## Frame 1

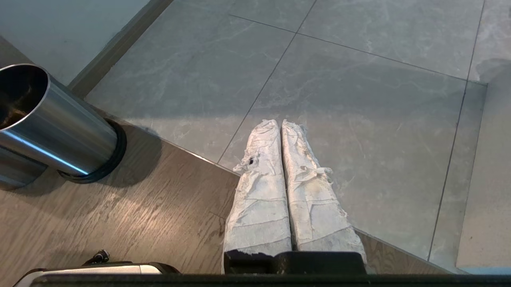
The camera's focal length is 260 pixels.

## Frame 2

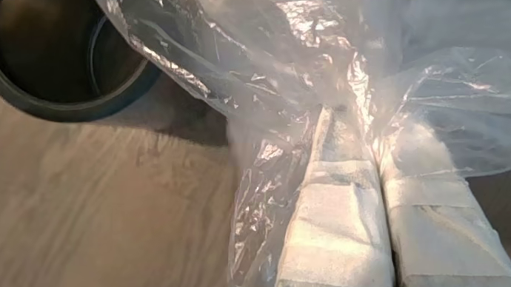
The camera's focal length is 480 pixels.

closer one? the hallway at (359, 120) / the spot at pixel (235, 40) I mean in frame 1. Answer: hallway at (359, 120)
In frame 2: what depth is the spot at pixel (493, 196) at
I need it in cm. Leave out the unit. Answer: 76.9
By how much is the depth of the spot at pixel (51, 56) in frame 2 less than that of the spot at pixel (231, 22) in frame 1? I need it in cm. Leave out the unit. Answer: 47.0
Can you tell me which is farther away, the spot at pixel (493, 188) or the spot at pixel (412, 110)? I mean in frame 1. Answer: spot at pixel (412, 110)
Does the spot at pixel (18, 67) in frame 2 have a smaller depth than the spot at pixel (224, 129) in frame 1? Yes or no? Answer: yes
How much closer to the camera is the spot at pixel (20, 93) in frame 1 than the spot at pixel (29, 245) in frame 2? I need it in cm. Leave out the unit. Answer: 18.5
